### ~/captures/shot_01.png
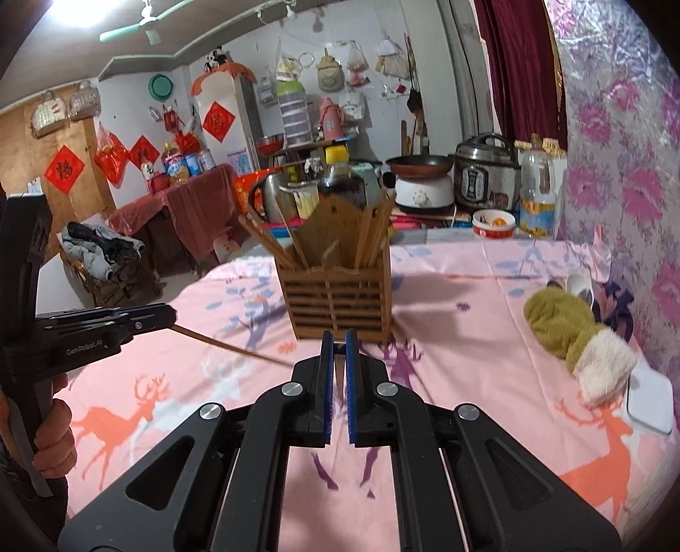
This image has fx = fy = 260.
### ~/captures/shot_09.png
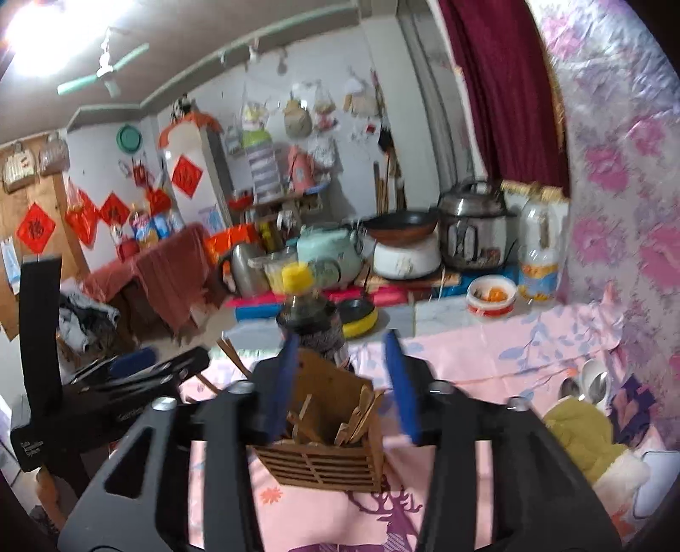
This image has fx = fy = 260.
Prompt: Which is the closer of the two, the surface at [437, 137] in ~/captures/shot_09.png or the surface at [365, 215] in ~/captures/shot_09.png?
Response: The surface at [437, 137] in ~/captures/shot_09.png.

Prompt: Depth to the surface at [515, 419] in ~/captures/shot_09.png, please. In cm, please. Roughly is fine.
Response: 6 centimetres.

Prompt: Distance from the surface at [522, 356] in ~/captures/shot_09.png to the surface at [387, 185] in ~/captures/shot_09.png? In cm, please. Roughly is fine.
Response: 199 centimetres.

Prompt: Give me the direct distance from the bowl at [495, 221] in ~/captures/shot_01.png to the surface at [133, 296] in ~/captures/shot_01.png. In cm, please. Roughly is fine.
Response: 253 centimetres.

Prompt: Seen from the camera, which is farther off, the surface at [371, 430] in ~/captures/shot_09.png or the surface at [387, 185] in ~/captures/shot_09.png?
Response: The surface at [387, 185] in ~/captures/shot_09.png.

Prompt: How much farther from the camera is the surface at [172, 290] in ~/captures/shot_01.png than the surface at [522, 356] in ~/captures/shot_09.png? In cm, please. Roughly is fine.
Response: 142 centimetres.

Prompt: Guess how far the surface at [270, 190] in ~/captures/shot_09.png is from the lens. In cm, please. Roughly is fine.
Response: 202 centimetres.

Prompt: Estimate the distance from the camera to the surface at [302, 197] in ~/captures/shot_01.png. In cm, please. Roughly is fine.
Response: 103 centimetres.

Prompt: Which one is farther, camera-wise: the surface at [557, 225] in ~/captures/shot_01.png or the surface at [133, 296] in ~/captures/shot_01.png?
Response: The surface at [133, 296] in ~/captures/shot_01.png.

